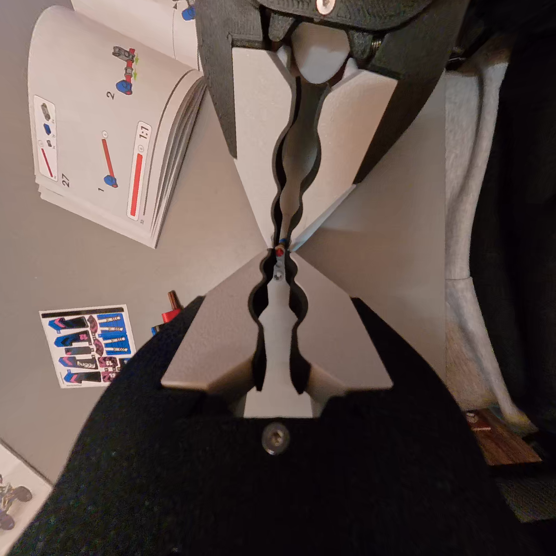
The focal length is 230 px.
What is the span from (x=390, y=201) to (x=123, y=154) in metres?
0.20

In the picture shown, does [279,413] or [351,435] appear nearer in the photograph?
[351,435]

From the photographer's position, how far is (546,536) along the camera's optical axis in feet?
0.67

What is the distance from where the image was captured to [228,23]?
0.08 meters

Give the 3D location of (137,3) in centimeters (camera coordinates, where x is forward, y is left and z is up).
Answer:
(15.4, 9.3, 18.2)

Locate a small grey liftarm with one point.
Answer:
(278, 269)

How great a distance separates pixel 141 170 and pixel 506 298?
0.32 meters

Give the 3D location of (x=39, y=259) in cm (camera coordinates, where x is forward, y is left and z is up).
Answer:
(20.6, 21.1, 1.7)

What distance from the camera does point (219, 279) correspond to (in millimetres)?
199

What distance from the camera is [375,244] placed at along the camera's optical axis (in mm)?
185

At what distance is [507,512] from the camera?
0.143 ft

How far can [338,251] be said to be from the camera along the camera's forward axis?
0.19 m

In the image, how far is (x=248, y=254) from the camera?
194 millimetres

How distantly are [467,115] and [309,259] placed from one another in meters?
0.20

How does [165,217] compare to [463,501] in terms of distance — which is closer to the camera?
[463,501]

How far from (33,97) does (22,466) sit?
0.35m

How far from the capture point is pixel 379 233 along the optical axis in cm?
18.3

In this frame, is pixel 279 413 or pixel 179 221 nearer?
pixel 179 221
